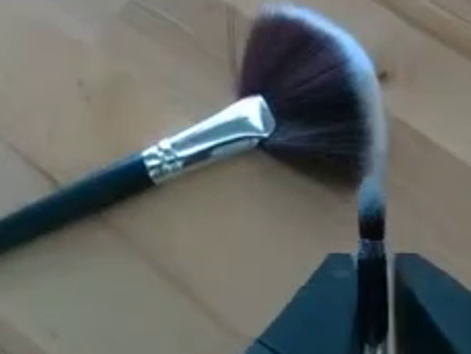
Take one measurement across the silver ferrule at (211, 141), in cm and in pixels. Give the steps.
Actual size ≈ 4.6 cm
Edge pixels: (148, 173), (270, 112)
Size in the image = √((270 − 148)² + (173 − 112)²) = 136 px
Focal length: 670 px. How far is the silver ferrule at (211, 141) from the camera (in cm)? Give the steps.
Depth = focal length × actual size ÷ size in the image = 670 × 4.6 ÷ 136 = 22.7 cm
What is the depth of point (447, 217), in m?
0.229
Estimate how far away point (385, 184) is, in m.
0.232
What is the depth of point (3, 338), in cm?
22.0
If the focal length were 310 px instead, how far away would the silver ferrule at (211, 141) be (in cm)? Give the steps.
Depth = focal length × actual size ÷ size in the image = 310 × 4.6 ÷ 136 = 10.5 cm
